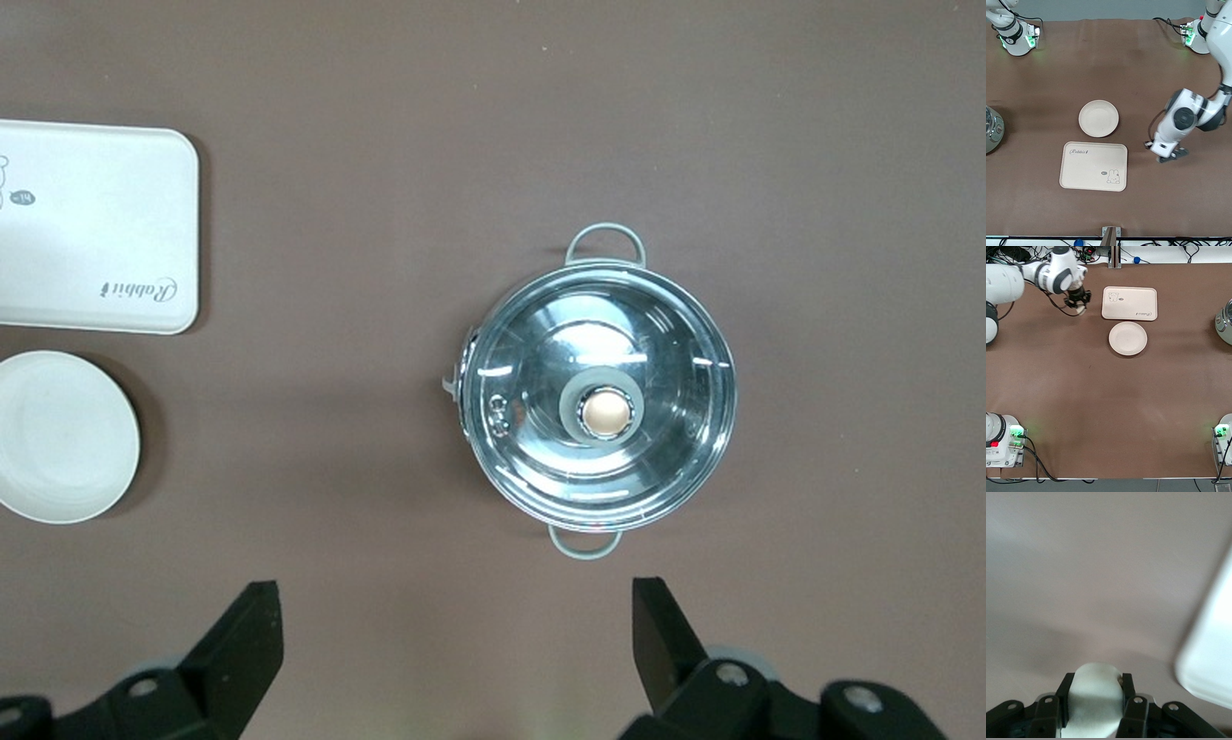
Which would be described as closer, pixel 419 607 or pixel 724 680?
pixel 724 680

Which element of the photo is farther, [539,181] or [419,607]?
[419,607]

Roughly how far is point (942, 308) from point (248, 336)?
2.486ft

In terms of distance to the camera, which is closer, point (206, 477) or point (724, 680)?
point (724, 680)

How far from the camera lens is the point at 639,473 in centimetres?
57.6

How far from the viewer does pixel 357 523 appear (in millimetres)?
686

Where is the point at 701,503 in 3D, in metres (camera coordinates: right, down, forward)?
(0.230, 0.147, 0.667)

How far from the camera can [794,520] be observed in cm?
66.6

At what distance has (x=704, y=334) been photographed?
52.7 cm

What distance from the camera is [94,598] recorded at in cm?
70.9

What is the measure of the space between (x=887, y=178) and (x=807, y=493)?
34.5cm

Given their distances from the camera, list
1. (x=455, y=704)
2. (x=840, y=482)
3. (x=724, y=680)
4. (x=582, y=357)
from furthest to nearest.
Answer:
(x=455, y=704) > (x=840, y=482) > (x=582, y=357) > (x=724, y=680)

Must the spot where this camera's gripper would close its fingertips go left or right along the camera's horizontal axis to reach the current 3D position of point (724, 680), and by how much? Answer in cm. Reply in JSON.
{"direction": "right", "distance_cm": 5.0}

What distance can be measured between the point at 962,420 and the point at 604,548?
1.420ft

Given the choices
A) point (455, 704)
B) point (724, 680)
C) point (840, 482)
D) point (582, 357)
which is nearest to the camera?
point (724, 680)

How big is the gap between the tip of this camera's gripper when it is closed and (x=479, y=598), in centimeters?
56.4

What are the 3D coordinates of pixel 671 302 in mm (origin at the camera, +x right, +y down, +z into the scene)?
(154, -61, 526)

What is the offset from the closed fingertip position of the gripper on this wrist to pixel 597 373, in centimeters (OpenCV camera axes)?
(9.4, -5.9, 33.1)

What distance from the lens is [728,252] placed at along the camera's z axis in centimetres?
63.6

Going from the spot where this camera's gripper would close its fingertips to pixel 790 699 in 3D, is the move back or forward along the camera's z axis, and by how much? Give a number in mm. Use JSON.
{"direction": "back", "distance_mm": 60}

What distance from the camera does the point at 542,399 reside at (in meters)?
0.610

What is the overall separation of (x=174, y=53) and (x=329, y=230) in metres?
0.250

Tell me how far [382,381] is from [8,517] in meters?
0.482

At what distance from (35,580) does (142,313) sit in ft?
1.165

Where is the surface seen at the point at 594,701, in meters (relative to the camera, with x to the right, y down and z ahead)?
(0.115, 0.389, 0.699)

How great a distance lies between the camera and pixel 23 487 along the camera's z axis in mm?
681

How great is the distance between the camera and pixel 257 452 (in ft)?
2.233
